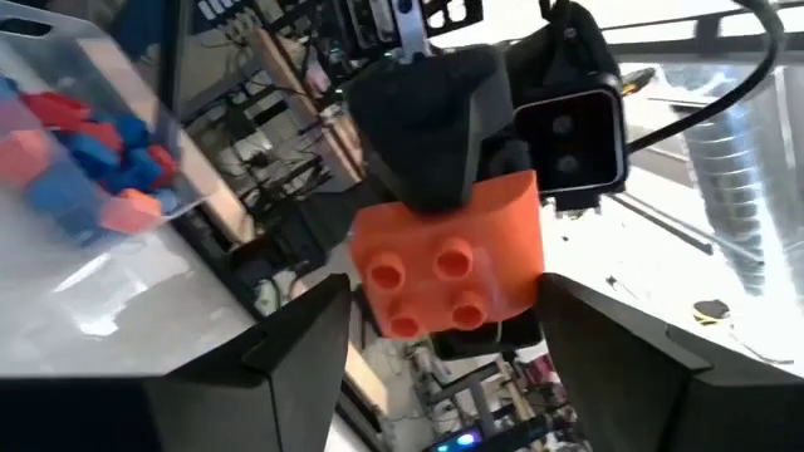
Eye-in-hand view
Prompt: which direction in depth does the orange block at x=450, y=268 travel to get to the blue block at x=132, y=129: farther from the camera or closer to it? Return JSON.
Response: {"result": "farther"}

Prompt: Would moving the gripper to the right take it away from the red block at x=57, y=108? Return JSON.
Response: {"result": true}

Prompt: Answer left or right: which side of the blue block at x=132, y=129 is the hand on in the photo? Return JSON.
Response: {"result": "right"}

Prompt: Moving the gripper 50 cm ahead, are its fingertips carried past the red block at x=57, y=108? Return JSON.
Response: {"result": true}

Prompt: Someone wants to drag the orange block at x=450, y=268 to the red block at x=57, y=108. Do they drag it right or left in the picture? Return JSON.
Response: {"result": "left"}

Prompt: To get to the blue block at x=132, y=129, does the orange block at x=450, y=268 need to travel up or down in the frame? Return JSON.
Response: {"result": "up"}

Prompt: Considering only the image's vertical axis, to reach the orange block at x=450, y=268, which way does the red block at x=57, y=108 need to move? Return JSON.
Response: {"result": "down"}

